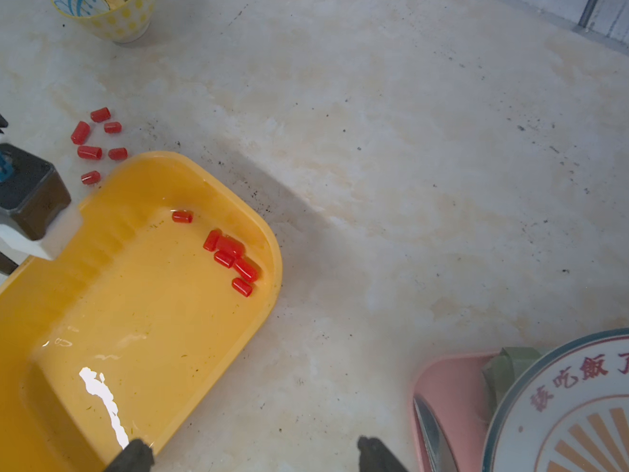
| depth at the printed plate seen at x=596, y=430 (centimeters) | 22.6 |
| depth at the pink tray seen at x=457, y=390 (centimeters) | 24.2 |
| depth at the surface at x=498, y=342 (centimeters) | 26.3 |
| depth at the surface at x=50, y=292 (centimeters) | 22.8 |
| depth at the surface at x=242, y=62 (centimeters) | 35.5 |
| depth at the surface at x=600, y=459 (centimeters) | 22.2 |
